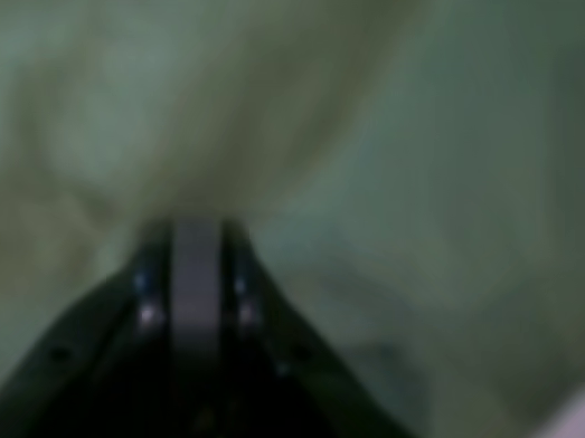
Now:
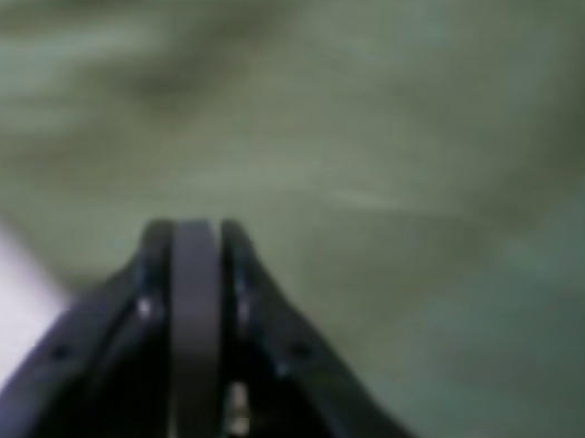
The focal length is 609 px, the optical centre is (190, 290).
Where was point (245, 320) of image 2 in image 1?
on the gripper
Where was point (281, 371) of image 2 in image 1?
on the gripper
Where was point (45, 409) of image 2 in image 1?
on the gripper
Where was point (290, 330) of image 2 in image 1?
on the gripper
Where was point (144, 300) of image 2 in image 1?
on the gripper
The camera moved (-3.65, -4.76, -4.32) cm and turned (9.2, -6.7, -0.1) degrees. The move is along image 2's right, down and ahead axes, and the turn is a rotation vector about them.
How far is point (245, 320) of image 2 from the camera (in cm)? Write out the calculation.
In image 1: it moves with the camera, so can't triangulate
Depth by eye ~ 9.4 cm
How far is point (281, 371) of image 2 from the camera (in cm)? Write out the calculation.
In image 1: it moves with the camera, so can't triangulate
Depth by eye ~ 8.1 cm
